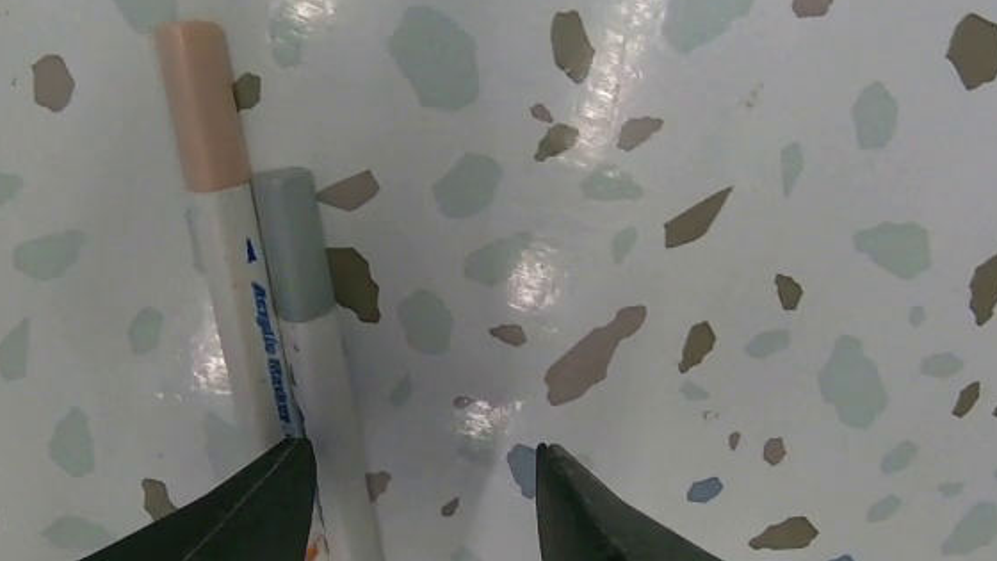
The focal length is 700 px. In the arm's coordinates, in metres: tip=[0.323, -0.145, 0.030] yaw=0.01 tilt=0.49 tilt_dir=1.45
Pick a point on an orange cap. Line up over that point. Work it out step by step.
Orange cap: pixel (191, 45)
Where the gripper would land: (421, 413)
Offset right in the image ≈ -0.043 m
Offset up in the image ≈ 0.080 m
Image right, in the arm's axes = (cos(yaw), sin(yaw)) = (cos(0.01), sin(0.01)) = (1.000, 0.010)
Image up, in the arm's axes = (-sin(yaw), cos(yaw)) = (-0.010, 1.000)
Move = offset right · image right + offset up · image up = -0.043 · (1.000, 0.010) + 0.080 · (-0.010, 1.000) = (-0.044, 0.080) m
New position = tip + move = (0.323, -0.145) + (-0.044, 0.080) = (0.279, -0.065) m
Length of the move = √((-0.044)² + 0.080²) = 0.091 m
Lined up before the move (within 0.02 m)? 0.091 ≥ 0.02, so no
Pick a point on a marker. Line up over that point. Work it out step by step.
Marker: pixel (285, 193)
Where the gripper would land: (421, 413)
Offset right in the image ≈ -0.027 m
Offset up in the image ≈ 0.053 m
Image right, in the arm's axes = (cos(yaw), sin(yaw)) = (cos(0.01), sin(0.01)) = (1.000, 0.010)
Image up, in the arm's axes = (-sin(yaw), cos(yaw)) = (-0.010, 1.000)
Move = offset right · image right + offset up · image up = -0.027 · (1.000, 0.010) + 0.053 · (-0.010, 1.000) = (-0.028, 0.053) m
New position = tip + move = (0.323, -0.145) + (-0.028, 0.053) = (0.295, -0.092) m
Length of the move = √((-0.028)² + 0.053²) = 0.060 m
Lined up before the move (within 0.02 m)? 0.060 ≥ 0.02, so no
